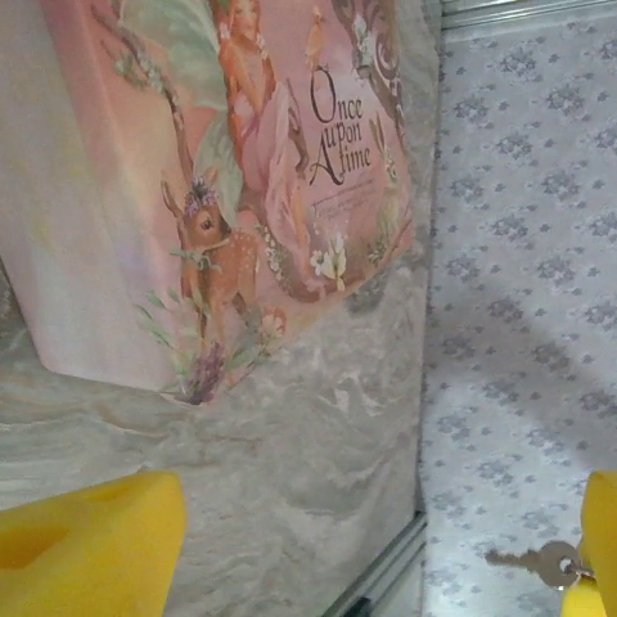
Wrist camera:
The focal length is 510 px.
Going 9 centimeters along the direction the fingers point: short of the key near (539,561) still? No
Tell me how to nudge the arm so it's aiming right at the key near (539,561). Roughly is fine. Right: 5 centimeters; down: 7 centimeters
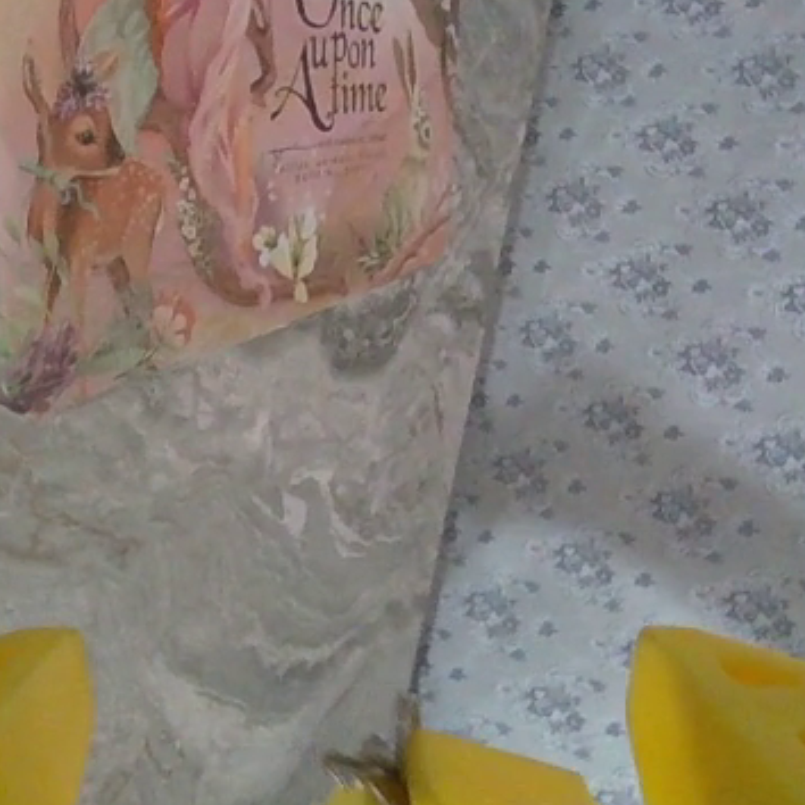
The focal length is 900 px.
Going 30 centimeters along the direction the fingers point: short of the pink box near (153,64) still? No
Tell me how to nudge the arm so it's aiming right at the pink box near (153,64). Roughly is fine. Left: 5 centimeters; up: 4 centimeters
